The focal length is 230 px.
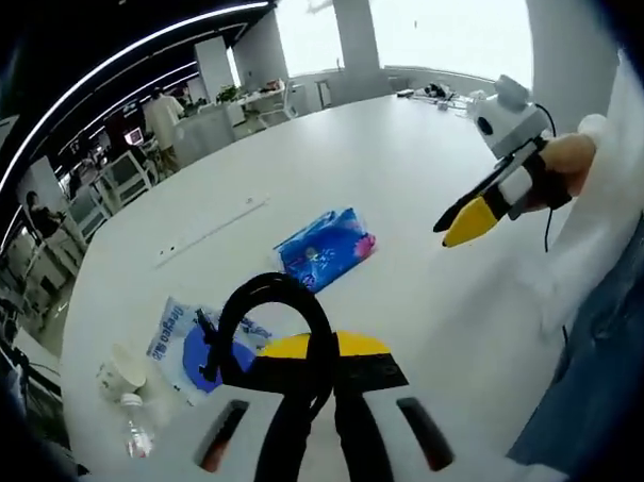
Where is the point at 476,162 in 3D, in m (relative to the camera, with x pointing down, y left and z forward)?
(-0.194, -0.388, 0.441)

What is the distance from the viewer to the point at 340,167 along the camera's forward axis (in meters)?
0.505

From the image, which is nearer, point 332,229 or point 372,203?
point 332,229

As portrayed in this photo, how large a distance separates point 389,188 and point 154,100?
106.47 inches

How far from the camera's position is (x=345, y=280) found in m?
0.283

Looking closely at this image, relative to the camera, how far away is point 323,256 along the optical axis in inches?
12.06

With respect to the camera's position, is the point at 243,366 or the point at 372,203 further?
the point at 372,203

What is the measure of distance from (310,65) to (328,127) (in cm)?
325.0

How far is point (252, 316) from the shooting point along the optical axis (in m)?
0.265

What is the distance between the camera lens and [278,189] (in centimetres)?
47.7

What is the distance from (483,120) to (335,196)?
29.7 centimetres

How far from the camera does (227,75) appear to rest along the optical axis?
13.042ft

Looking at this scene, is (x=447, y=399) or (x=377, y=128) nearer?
(x=447, y=399)

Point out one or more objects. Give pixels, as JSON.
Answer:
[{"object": "black cable", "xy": [254, 327]}]

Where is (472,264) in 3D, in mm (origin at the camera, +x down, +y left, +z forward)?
(34, -204, 256)

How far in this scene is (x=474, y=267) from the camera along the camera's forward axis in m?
0.252

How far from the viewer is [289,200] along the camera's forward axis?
1.442 feet

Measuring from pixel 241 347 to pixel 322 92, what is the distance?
10.484 feet
